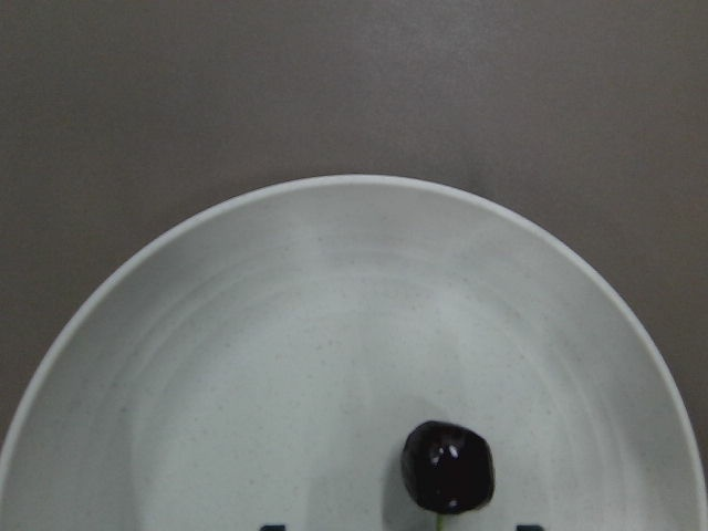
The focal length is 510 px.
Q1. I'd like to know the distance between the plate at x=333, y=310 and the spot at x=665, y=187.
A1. My estimate is 13.5 centimetres.

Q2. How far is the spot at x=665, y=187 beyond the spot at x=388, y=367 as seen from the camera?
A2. 2.8 centimetres farther.

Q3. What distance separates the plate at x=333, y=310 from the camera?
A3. Around 16.6 centimetres.

